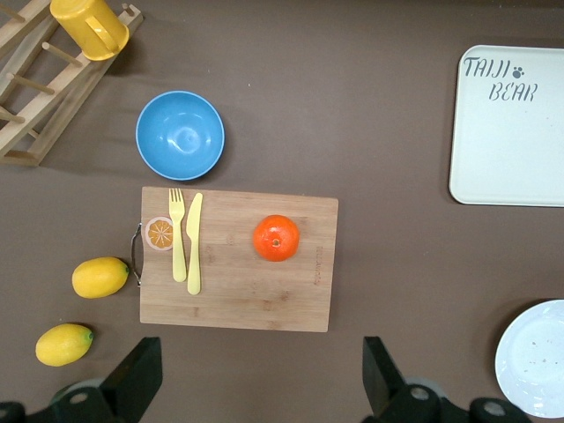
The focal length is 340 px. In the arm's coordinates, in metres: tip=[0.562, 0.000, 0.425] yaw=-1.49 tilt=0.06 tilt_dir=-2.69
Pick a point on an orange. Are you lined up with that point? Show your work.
Orange: at (277, 233)
Spot straight below the gripper: (273, 221)
Offset right in the picture ≈ 0.005 m
Offset up in the picture ≈ -0.017 m
Picture right, in the arm's axes = (cos(yaw), sin(yaw)) = (cos(-1.49), sin(-1.49)) = (0.081, -0.997)
Picture up, in the arm's axes = (-sin(yaw), cos(yaw)) = (0.997, 0.081)
Move = offset right × picture right + offset up × picture up = 0.005 × (0.081, -0.997) + (-0.017) × (0.997, 0.081) = (-0.017, -0.006) m
New position = tip + move = (0.562, 0.000) + (-0.017, -0.006) = (0.545, -0.006) m
Length of the move = √((-0.017)² + (-0.006)²) = 0.018 m
Lined up (within 0.02 m)? 0.018 < 0.02, so yes
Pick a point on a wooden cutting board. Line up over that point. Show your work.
Wooden cutting board: at (249, 293)
Spot straight below the gripper: (273, 221)
Offset right in the picture ≈ -0.045 m
Offset up in the picture ≈ -0.131 m
Picture right, in the arm's axes = (cos(yaw), sin(yaw)) = (cos(-1.49), sin(-1.49)) = (0.081, -0.997)
Picture up, in the arm's axes = (-sin(yaw), cos(yaw)) = (0.997, 0.081)
Move = offset right × picture right + offset up × picture up = -0.045 × (0.081, -0.997) + (-0.131) × (0.997, 0.081) = (-0.134, 0.034) m
New position = tip + move = (0.562, 0.000) + (-0.134, 0.034) = (0.428, 0.034) m
Length of the move = √((-0.134)² + 0.034²) = 0.138 m
Lined up to begin with (within 0.02 m)? 0.138 ≥ 0.02, so no
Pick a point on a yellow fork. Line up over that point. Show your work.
Yellow fork: at (177, 211)
Spot straight below the gripper: (273, 221)
Offset right in the picture ≈ -0.160 m
Offset up in the picture ≈ 0.016 m
Picture right, in the arm's axes = (cos(yaw), sin(yaw)) = (cos(-1.49), sin(-1.49)) = (0.081, -0.997)
Picture up, in the arm's axes = (-sin(yaw), cos(yaw)) = (0.997, 0.081)
Move = offset right × picture right + offset up × picture up = -0.160 × (0.081, -0.997) + 0.016 × (0.997, 0.081) = (0.003, 0.161) m
New position = tip + move = (0.562, 0.000) + (0.003, 0.161) = (0.565, 0.161) m
Length of the move = √(0.003² + 0.161²) = 0.161 m
Lined up to begin with (within 0.02 m)? 0.161 ≥ 0.02, so no
